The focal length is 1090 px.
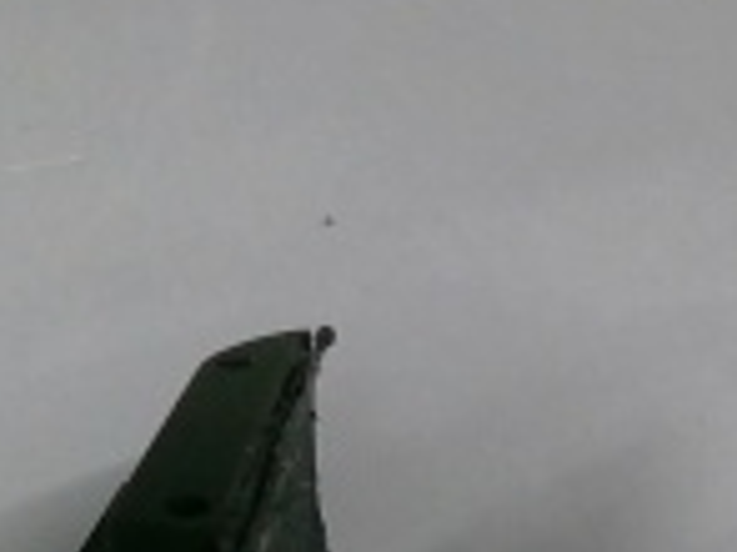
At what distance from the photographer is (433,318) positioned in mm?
150

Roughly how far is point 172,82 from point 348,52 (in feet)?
0.096

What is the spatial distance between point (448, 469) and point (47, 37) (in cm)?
8.9

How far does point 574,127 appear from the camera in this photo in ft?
0.585

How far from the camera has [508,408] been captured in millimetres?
143

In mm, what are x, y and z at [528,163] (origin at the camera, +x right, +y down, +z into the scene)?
(26, -17, 172)

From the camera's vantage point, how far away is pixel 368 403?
140 millimetres

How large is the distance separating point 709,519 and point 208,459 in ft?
0.272

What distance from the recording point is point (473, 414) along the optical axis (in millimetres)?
141

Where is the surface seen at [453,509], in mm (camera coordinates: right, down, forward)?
(11, 29, 132)

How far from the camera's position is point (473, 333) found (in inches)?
5.87

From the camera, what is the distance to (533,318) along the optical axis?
0.501 feet

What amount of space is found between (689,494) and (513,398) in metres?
0.026

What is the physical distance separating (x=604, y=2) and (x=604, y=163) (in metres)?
0.041

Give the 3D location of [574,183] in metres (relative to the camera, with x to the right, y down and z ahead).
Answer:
(0.033, -0.014, 0.171)

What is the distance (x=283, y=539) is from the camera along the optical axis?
0.267 ft

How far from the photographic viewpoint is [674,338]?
15.5cm

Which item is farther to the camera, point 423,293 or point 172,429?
point 423,293
